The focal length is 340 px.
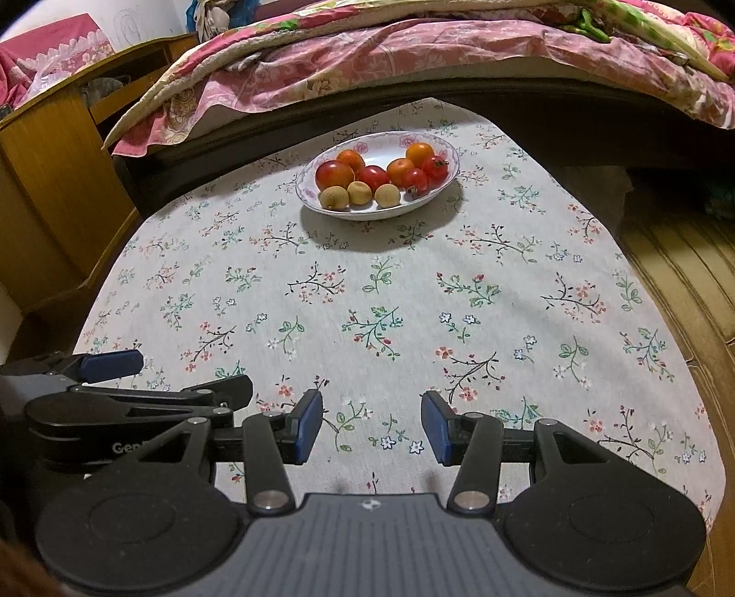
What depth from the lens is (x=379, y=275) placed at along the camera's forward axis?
0.298 meters

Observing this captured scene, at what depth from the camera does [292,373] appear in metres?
0.254

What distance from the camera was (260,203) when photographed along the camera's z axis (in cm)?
41.4

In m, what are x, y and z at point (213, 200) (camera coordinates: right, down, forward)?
(-0.243, -0.180, 0.448)

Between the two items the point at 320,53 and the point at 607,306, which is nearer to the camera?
the point at 607,306

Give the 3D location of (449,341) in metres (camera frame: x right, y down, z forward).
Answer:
(0.054, 0.015, 0.247)

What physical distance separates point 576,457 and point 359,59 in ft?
1.709

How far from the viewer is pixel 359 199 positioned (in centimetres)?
34.3

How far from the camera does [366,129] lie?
45.8 cm

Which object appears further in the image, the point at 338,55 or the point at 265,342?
the point at 338,55

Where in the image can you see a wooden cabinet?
[51,152]

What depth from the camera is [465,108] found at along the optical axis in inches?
17.74

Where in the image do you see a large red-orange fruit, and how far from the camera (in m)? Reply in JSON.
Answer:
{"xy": [334, 175], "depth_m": 0.340}

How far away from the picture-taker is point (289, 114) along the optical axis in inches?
17.25

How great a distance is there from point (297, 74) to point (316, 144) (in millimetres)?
119

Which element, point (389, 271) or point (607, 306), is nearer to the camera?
point (607, 306)

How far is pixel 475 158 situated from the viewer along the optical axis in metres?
0.378

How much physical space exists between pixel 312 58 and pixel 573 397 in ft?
1.714

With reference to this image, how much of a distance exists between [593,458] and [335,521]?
0.201 ft
